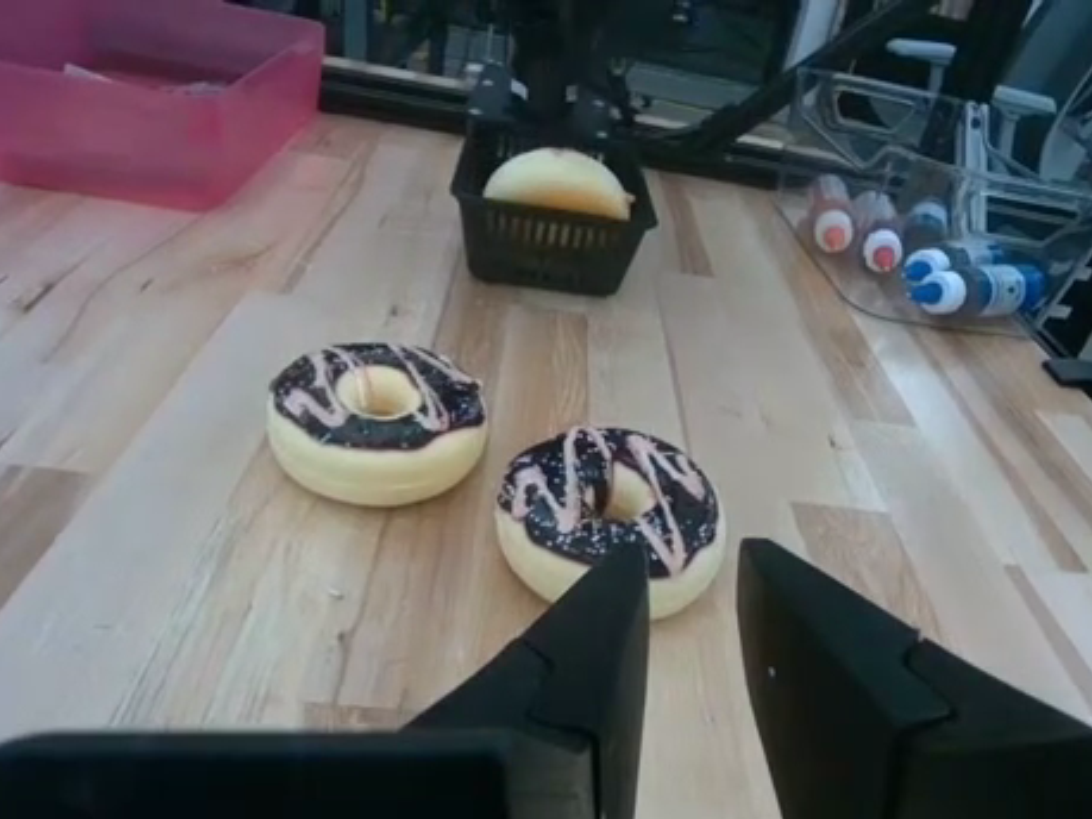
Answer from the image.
Which object lies further away from the lens, the bottle near (976, 294) or the donut near (374, 408)? Return JSON. Answer: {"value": "bottle"}
What would you say the width of the donut near (374, 408) is (centimetres)? A rough figure will do. Return JSON. Answer: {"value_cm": 8}
How far away from the viewer does the small black basket sit (centimetres)? A rough figure will do. Return JSON. Answer: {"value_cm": 43}
Find the real distance, not the image one, between the donut near (374, 408) and the bottle near (976, 294). In centimetres, please. A rough figure will do. Return JSON. Answer: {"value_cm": 41}
